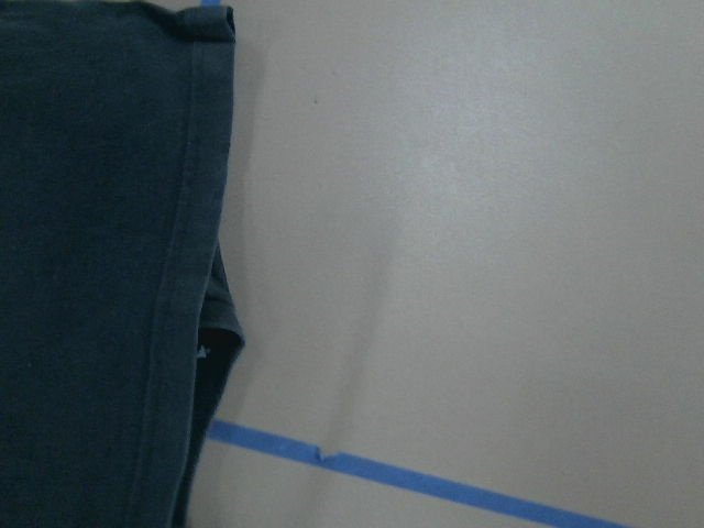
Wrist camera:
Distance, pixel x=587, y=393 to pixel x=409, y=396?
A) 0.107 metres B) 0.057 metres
A) 0.107 metres
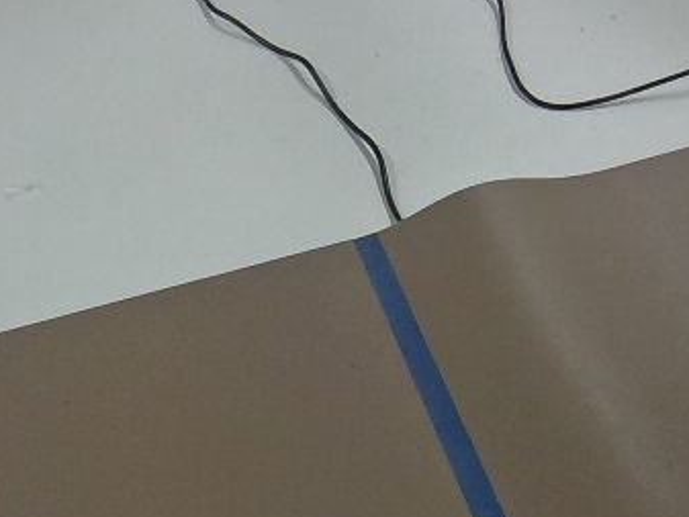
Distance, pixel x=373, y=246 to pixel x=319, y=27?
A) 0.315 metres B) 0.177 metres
A) 0.315 metres
